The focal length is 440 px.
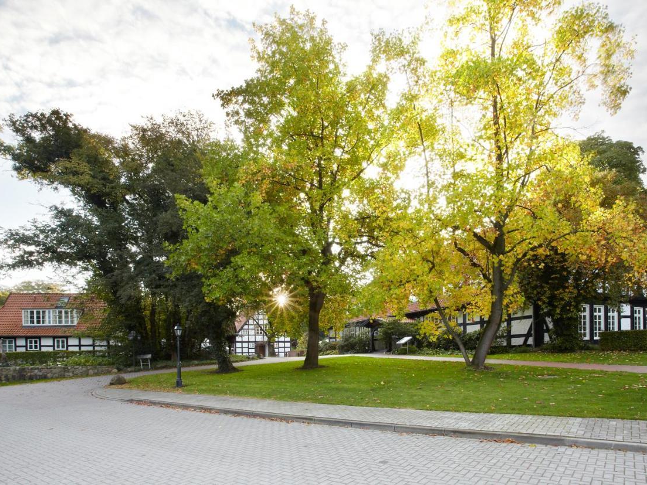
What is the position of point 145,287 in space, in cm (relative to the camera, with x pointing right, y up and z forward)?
(-983, -249, 2454)

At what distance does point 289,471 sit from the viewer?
6.19 meters

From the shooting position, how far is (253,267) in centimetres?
1656

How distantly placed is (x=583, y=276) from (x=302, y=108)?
16919 mm

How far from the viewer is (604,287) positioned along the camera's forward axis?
22.3 m

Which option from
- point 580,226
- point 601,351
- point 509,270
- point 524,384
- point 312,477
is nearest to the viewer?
point 312,477

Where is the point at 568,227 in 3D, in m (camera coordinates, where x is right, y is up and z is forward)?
(8.17, 0.49, 14.19)

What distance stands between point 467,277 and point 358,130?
7.52 m

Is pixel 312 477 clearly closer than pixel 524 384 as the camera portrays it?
Yes

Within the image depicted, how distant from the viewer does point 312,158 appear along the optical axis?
18.7m

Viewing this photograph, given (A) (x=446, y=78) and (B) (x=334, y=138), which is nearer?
(A) (x=446, y=78)

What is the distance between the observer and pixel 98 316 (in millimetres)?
29331

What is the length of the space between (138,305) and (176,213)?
8.50 meters

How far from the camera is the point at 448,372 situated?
1618 centimetres

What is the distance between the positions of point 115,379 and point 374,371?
11.7 meters

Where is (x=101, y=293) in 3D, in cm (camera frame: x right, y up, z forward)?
(-1343, -310, 2705)

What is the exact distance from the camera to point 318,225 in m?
18.9

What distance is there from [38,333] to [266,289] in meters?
30.6

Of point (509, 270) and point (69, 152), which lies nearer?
point (509, 270)

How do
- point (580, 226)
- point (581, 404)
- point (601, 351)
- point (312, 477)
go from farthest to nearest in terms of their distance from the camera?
1. point (601, 351)
2. point (580, 226)
3. point (581, 404)
4. point (312, 477)

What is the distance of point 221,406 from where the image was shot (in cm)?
1198

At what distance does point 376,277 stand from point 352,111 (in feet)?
24.3

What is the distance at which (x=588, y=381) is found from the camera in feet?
40.3
